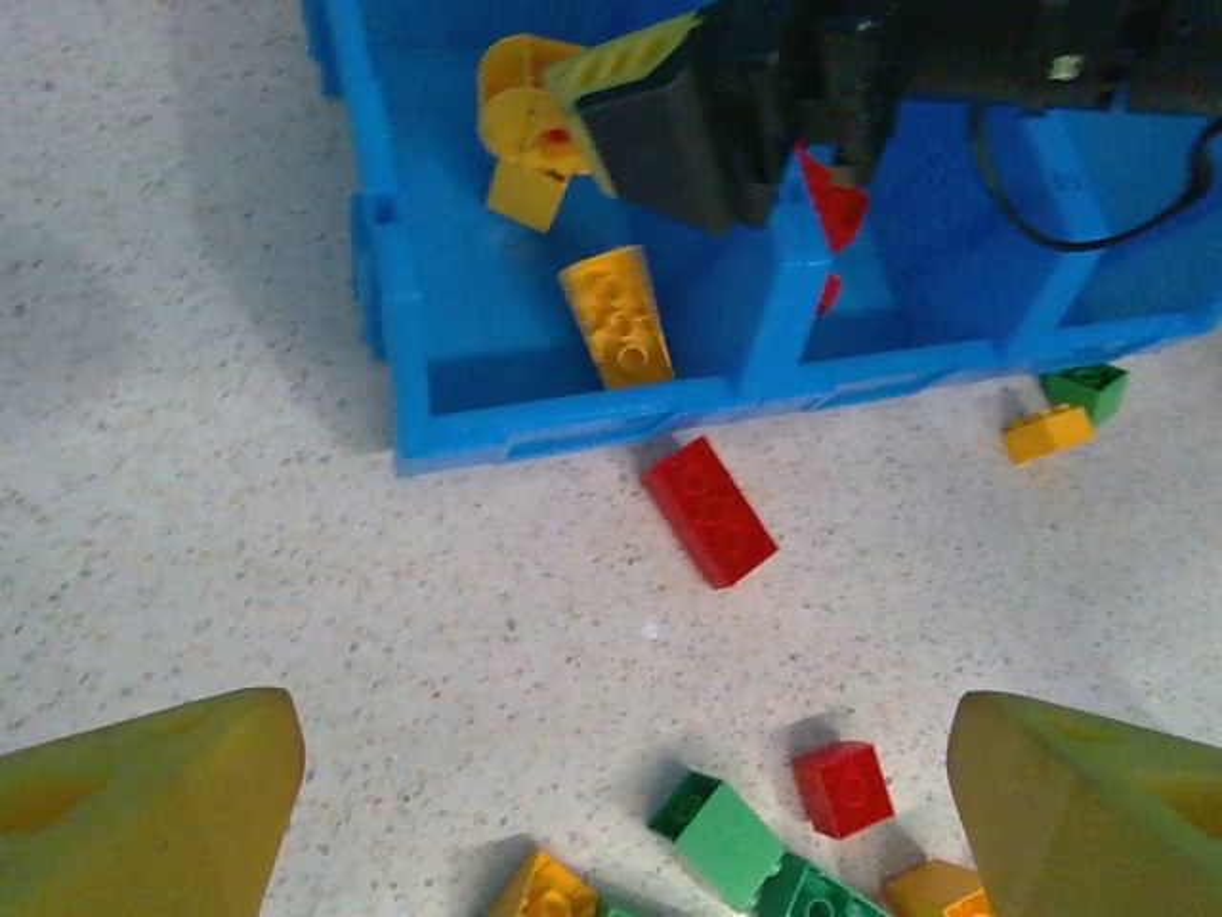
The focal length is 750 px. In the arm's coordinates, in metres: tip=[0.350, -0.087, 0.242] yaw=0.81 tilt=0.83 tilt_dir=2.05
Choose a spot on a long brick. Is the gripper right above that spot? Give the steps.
Long brick: at (615, 318)
Spot straight below the gripper: (437, 702)
Error right in the image ≈ 0.061 m
Error up in the image ≈ 0.160 m
Image right, in the arm's axes = (cos(yaw), sin(yaw)) = (cos(0.81), sin(0.81)) = (0.689, 0.724)
Image up, in the arm's axes = (-sin(yaw), cos(yaw)) = (-0.724, 0.689)
Move = error right × image right + error up × image up = 0.061 × (0.689, 0.724) + 0.160 × (-0.724, 0.689) = (-0.074, 0.154) m
Target = tip + move = (0.350, -0.087) + (-0.074, 0.154) = (0.276, 0.067) m
Distance to move = √((-0.074)² + 0.154²) = 0.171 m
Lined up (within 0.02 m)? 0.171 ≥ 0.02, so no
